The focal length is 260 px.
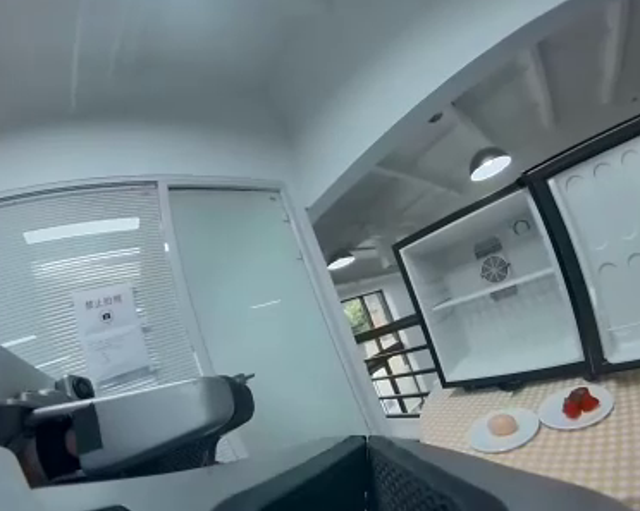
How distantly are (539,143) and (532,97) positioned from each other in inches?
32.31

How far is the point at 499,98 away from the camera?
290.1 centimetres

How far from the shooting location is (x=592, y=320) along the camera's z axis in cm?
33.1

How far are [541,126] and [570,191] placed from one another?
452.5 centimetres

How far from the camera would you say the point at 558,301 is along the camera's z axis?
0.559 m

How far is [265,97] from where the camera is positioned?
9.304 ft

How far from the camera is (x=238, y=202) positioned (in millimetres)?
2070

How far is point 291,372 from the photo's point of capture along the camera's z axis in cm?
165.3

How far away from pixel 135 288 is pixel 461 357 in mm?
1673

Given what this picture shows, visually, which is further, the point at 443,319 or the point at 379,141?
the point at 379,141

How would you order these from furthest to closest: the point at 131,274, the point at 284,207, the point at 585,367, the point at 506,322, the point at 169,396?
the point at 284,207
the point at 131,274
the point at 506,322
the point at 585,367
the point at 169,396

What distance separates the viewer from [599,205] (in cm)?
32.8

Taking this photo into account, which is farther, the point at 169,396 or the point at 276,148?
the point at 276,148

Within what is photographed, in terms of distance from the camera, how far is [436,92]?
143.2 centimetres

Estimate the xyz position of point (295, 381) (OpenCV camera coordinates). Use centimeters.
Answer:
(-19.0, 83.8, 163.5)

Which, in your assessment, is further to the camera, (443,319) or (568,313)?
(443,319)

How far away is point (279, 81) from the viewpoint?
2.807 meters

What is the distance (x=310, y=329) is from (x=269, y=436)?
2.639ft

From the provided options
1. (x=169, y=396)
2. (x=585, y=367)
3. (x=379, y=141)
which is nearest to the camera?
(x=169, y=396)

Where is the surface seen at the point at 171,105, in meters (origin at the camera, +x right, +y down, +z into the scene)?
(-1.301, -1.326, 2.108)

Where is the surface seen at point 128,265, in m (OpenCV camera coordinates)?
(-1.126, 0.017, 1.414)

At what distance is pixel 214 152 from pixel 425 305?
2093mm

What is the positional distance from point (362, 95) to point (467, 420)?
215.9cm
